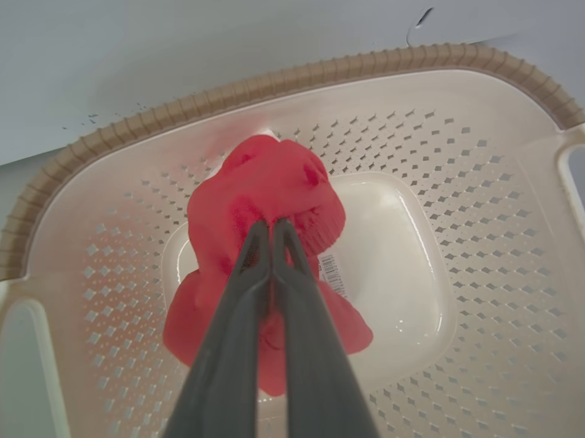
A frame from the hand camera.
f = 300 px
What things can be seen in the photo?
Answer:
Red cloth, white basket, dark gripper fingers, pale surface
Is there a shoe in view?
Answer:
No, there is no shoe in view.
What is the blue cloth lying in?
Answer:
The cloth is red; it's in a basket.
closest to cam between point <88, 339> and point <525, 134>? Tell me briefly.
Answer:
Of the two, point <88, 339> and point <525, 134>, the one nearest the camera is point <88, 339>.
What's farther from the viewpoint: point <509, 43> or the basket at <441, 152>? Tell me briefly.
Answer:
From the camera's viewpoint, the farther of point <509, 43> and the basket at <441, 152> is point <509, 43>.
